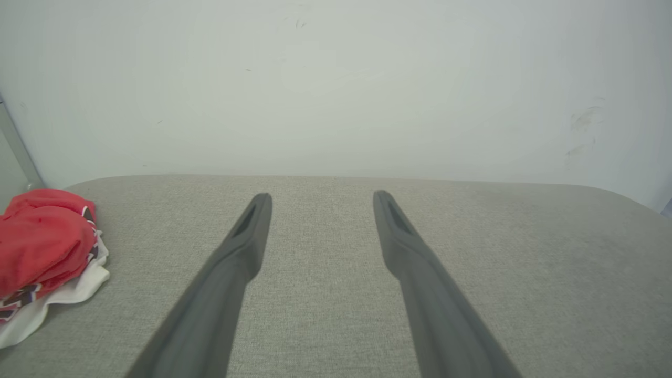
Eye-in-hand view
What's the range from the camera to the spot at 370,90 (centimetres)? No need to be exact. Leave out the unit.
58
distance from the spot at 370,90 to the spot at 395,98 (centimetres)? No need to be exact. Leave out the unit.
6
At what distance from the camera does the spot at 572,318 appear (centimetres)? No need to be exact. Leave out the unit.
23
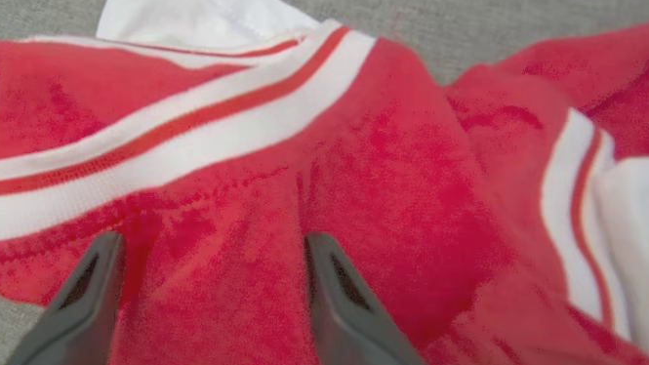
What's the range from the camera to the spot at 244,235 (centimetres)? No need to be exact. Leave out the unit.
10
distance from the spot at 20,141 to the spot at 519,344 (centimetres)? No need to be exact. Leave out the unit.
13
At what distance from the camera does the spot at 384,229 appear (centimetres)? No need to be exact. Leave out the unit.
12
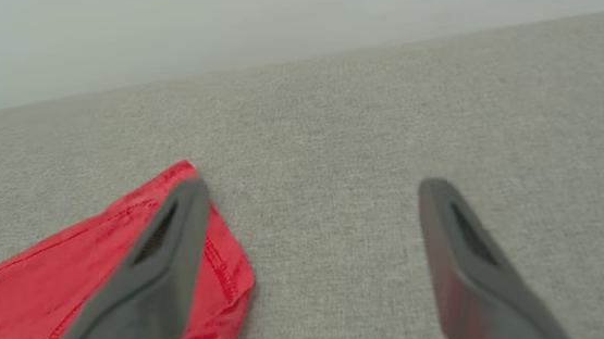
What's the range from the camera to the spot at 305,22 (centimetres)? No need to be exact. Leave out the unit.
61
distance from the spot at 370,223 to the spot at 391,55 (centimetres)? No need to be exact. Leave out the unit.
20
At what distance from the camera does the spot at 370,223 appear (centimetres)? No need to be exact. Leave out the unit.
28
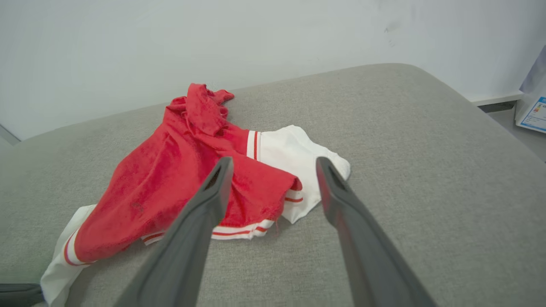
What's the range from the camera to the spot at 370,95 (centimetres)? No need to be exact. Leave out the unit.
36
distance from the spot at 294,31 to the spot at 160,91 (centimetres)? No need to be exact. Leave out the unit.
46
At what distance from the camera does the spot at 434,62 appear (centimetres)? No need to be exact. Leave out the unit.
62
